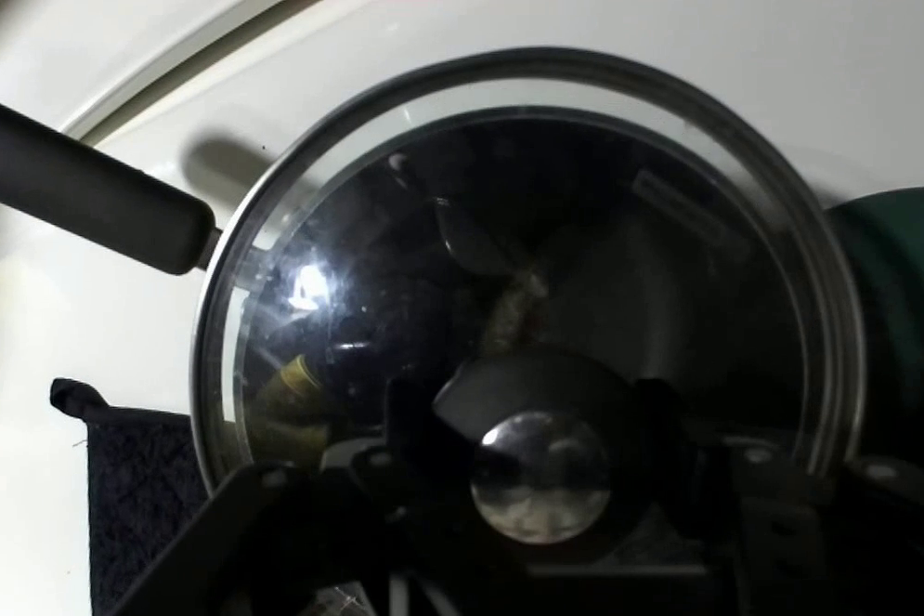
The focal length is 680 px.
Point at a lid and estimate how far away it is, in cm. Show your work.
Location: (534, 201)
Edge pixels: (210, 270), (841, 257)
Apparent span = √((841 − 210)² + (270 − 257)²) = 631 px
Real span ≈ 17.5 cm
Depth = focal length × real span ÷ apparent span = 680 × 17.5 ÷ 631 = 18.9 cm
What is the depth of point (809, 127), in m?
0.315
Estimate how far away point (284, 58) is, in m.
0.329
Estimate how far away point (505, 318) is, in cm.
19.0
